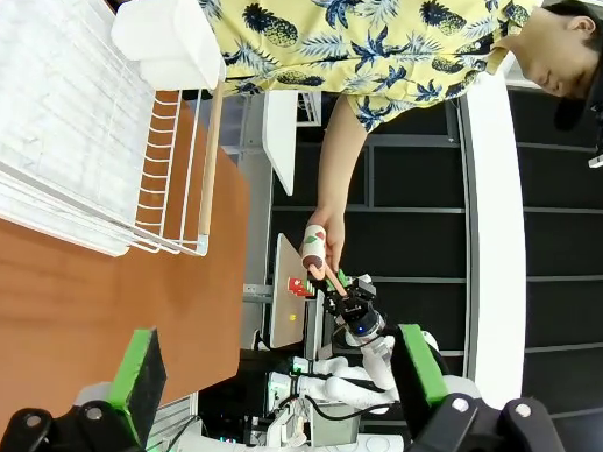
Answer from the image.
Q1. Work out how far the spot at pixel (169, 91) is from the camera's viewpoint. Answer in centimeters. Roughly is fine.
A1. About 73 cm.

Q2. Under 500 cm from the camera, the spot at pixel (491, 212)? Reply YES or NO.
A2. YES

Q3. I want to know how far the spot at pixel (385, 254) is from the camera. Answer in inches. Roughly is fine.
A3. The camera is 126 in from the spot at pixel (385, 254).

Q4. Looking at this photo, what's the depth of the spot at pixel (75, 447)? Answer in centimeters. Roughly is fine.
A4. Roughly 8 cm from the viewpoint.

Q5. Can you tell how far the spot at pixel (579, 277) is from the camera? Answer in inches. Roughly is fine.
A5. About 112 in.

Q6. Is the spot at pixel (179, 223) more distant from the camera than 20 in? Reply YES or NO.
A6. YES

